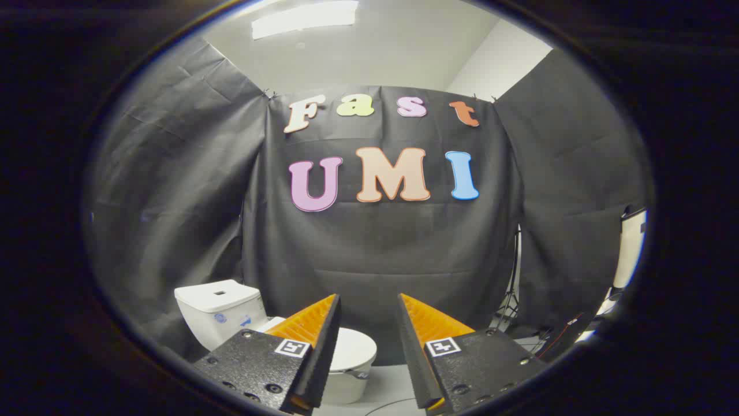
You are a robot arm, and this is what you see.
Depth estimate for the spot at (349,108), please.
86.2 cm
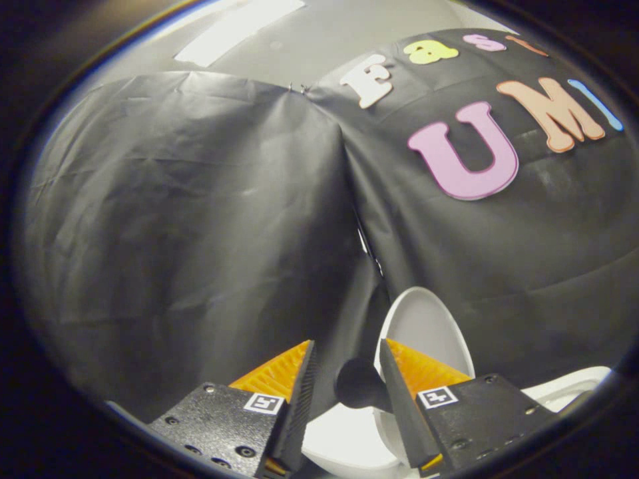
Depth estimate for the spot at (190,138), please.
45.5 cm
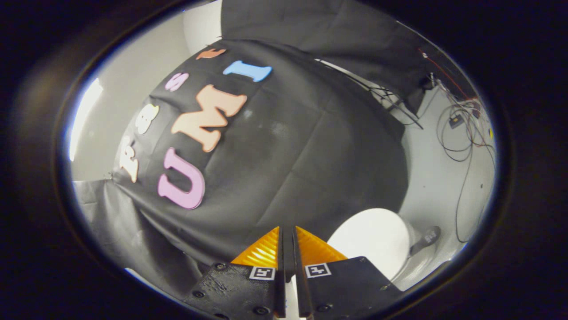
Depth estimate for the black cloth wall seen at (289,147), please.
57.9 cm
